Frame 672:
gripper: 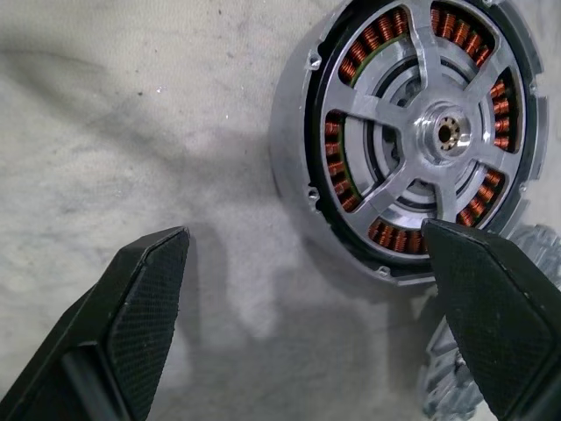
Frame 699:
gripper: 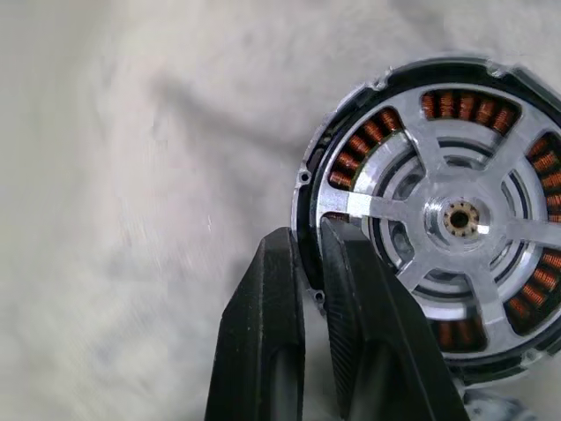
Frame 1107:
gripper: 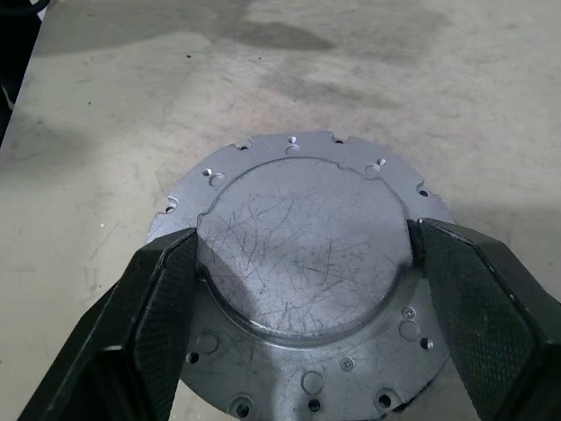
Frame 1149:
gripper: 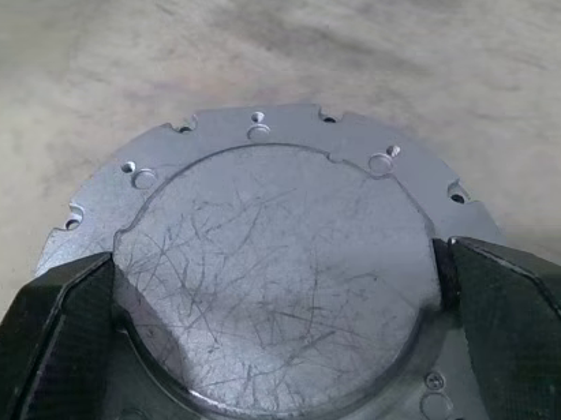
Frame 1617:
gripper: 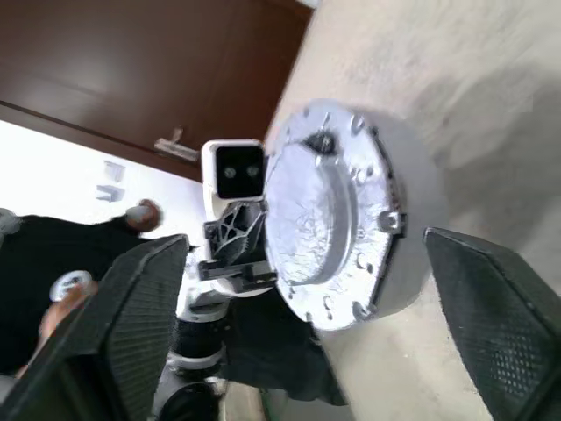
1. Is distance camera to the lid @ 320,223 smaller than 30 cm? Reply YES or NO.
YES
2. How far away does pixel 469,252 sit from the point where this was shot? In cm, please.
That's 8.0 cm.
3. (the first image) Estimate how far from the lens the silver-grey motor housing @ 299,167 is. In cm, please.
10.4 cm or so.
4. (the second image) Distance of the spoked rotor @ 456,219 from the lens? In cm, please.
The depth is 10.4 cm.
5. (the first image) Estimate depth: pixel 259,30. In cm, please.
Maybe 11.9 cm.
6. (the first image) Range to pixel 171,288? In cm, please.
Looks like 8.7 cm.
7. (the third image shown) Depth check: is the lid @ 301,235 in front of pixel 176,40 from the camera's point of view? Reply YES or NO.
YES
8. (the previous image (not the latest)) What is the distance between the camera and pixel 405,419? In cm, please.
Depth: 8.7 cm.
